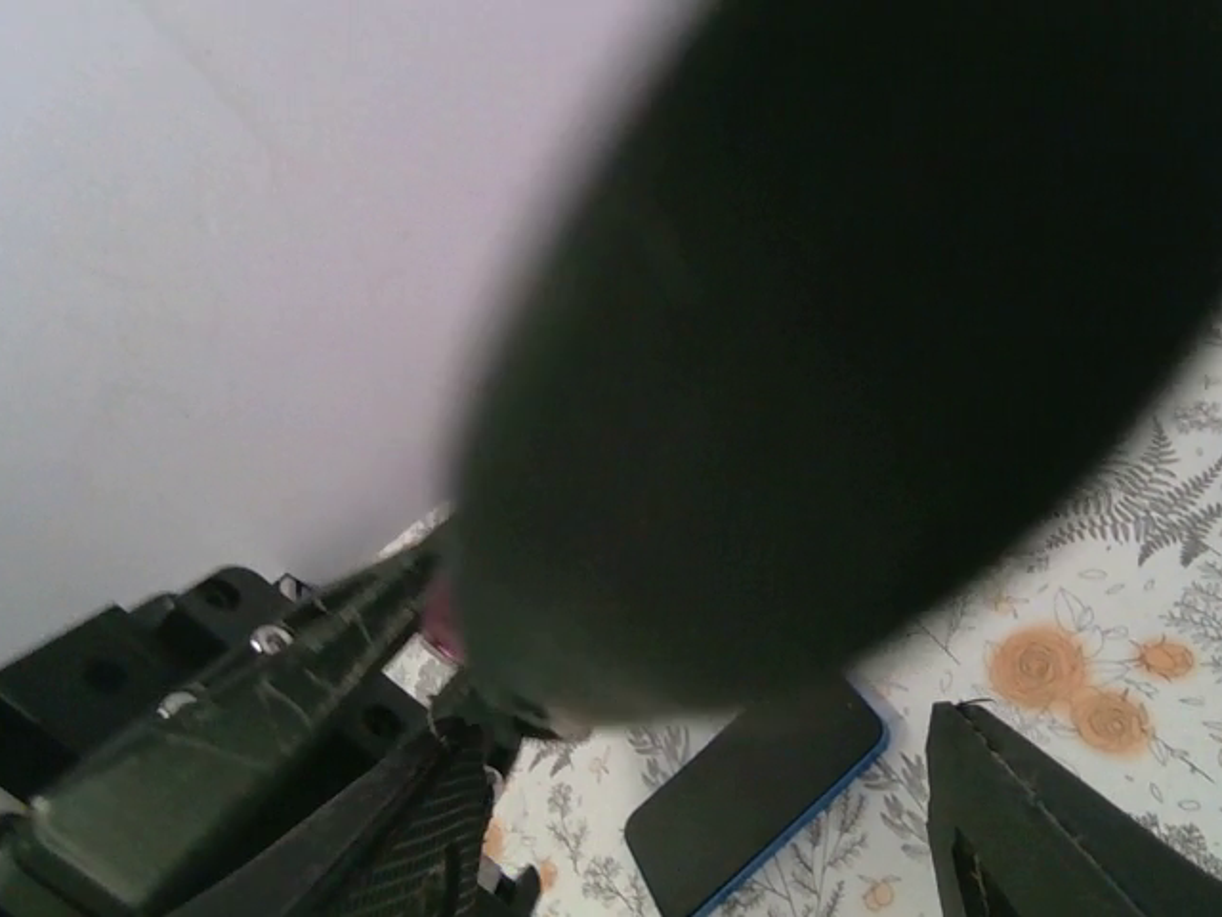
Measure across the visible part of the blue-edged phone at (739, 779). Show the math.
True size ≈ 6.7 cm
Endpoints: (708, 745), (792, 837)
Size in the image = √((792 - 708)² + (837 - 745)²) = 125 px
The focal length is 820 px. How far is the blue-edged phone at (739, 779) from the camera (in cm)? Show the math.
Distance from the camera = focal length · true size / size in the image = 820 · 6.7 / 125 = 44.0 cm
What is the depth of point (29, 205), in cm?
58.4
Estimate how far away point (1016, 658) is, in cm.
40.4
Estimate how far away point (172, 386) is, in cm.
68.3
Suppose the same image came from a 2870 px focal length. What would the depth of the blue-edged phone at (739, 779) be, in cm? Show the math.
Distance from the camera = focal length · true size / size in the image = 2870 · 6.7 / 125 = 153.8 cm
